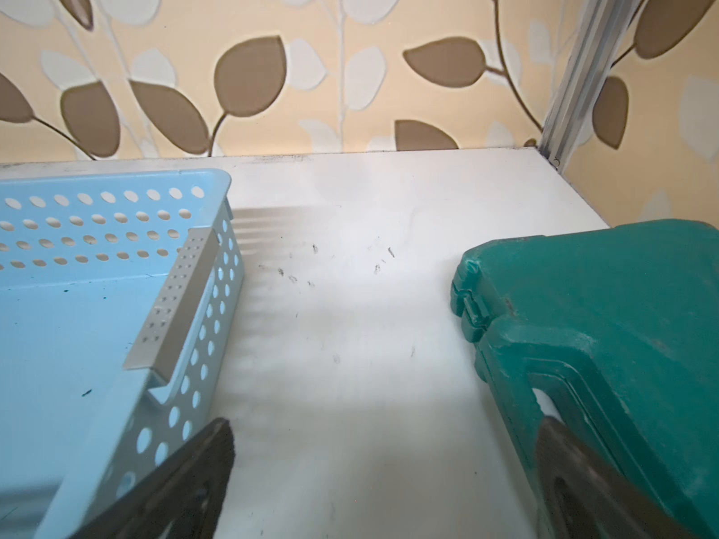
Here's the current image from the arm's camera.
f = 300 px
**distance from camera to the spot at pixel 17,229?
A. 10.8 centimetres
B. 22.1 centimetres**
B.

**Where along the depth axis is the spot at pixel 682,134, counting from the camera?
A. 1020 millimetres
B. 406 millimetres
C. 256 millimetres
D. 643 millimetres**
C.

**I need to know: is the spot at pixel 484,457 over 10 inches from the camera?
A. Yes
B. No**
B.

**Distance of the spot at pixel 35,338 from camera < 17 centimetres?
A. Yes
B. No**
B.

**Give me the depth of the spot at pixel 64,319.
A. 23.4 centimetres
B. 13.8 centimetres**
A.

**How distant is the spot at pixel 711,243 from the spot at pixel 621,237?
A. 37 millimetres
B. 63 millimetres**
B.

